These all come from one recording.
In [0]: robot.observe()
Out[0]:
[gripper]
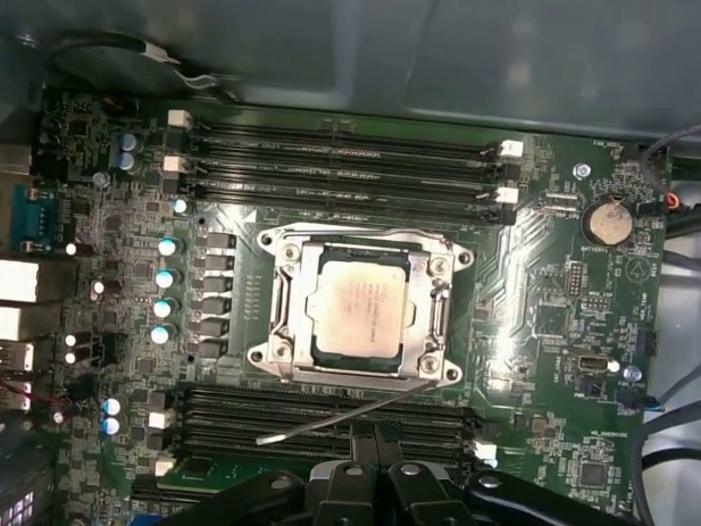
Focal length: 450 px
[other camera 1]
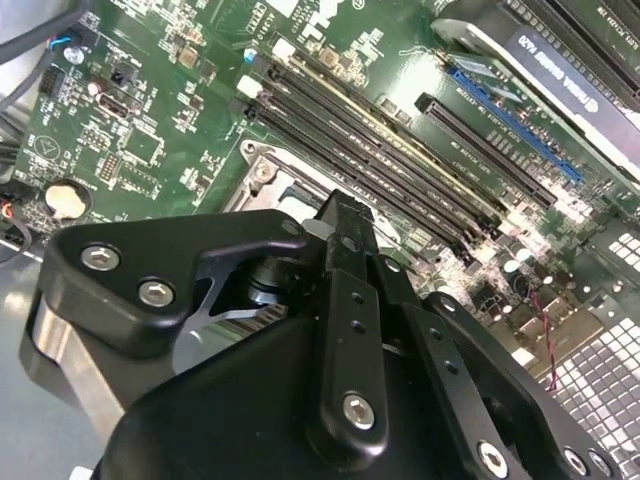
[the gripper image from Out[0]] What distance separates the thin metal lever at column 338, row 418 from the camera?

0.213 m.

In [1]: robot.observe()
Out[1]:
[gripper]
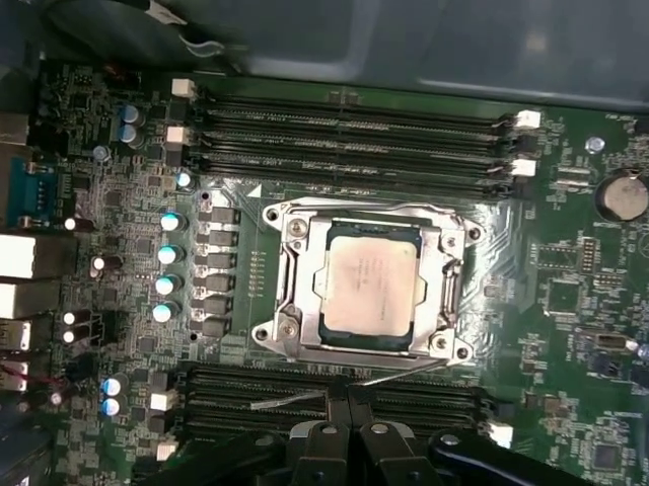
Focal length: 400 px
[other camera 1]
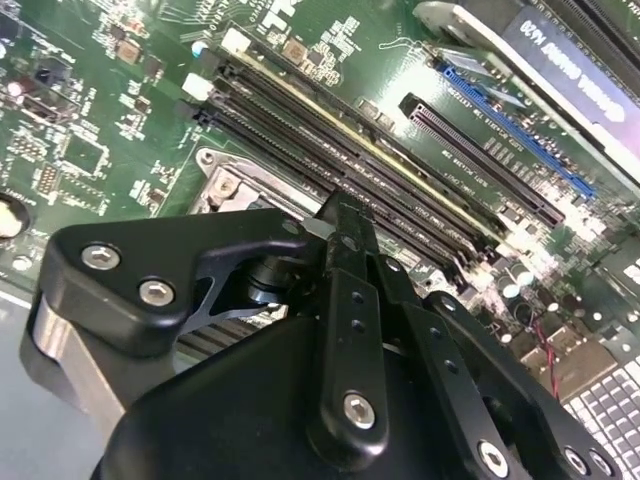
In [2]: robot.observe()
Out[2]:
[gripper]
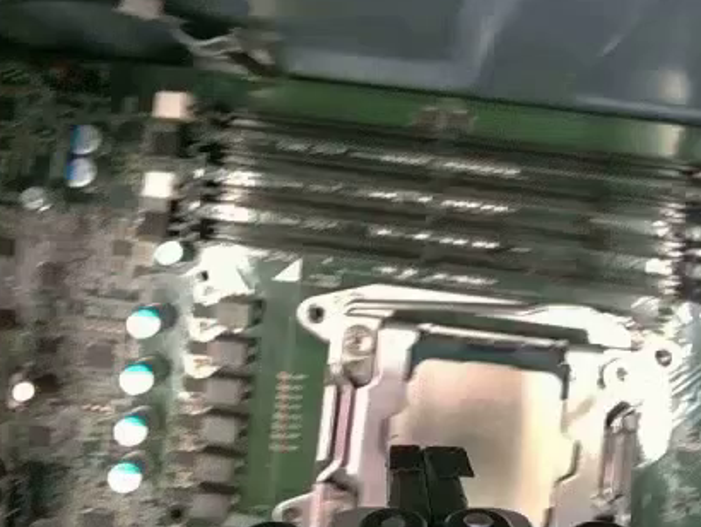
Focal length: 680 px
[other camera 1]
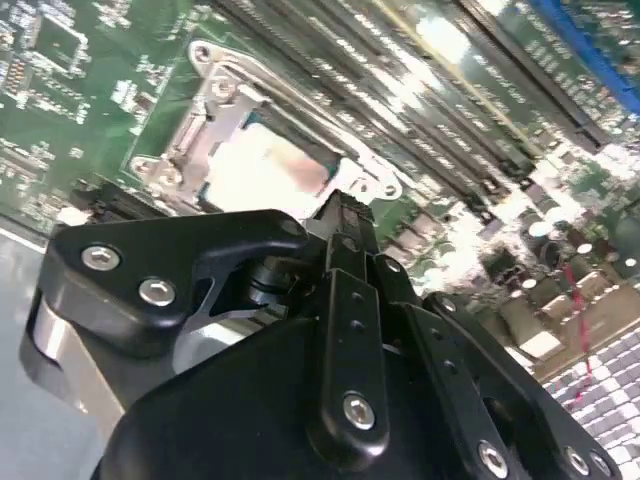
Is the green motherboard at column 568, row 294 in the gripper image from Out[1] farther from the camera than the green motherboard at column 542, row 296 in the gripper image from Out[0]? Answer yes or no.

No.

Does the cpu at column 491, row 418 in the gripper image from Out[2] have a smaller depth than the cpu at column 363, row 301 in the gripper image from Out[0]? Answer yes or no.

Yes.

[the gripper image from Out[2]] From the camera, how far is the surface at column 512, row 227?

0.186 m.

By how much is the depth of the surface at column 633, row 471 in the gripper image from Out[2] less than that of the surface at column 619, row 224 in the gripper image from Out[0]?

0.028 m.

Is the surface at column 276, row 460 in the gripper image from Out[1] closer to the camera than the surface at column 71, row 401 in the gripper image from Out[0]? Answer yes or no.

Yes.

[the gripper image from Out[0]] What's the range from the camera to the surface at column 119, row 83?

0.203 m.

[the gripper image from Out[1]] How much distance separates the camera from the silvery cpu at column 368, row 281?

0.182 m.

